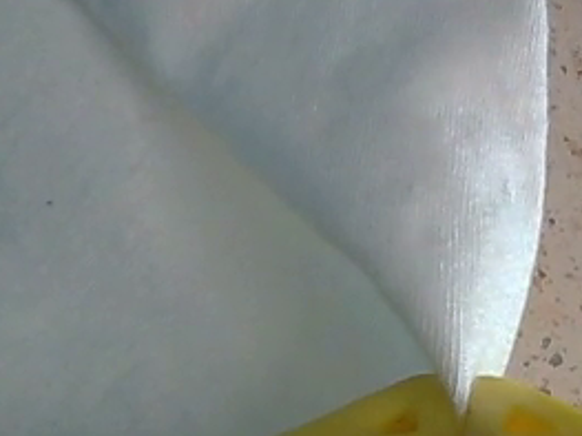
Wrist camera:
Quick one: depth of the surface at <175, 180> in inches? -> 5.2 inches
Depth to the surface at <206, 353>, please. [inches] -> 4.9 inches
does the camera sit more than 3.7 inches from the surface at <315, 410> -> yes
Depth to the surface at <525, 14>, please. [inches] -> 4.6 inches
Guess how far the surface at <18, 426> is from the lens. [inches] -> 4.6 inches
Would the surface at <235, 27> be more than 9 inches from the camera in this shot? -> no
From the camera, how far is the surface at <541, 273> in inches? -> 5.5 inches
